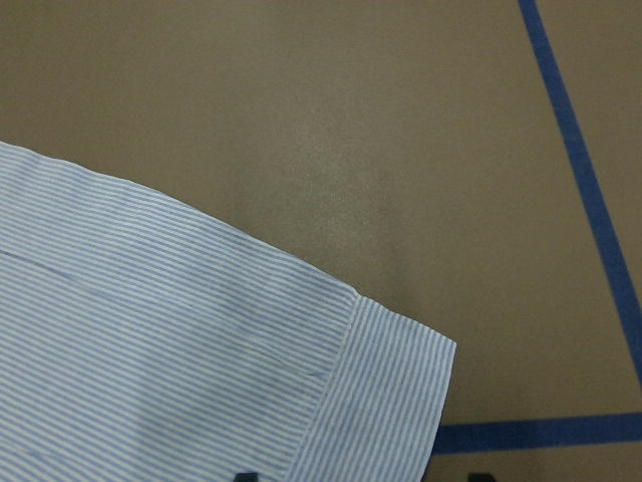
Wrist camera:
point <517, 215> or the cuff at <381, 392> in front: the cuff at <381, 392>
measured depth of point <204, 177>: 22 cm
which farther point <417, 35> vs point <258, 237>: point <417, 35>
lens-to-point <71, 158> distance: 23 cm
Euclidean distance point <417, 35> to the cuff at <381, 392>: 19 cm
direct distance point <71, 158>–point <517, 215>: 21 cm
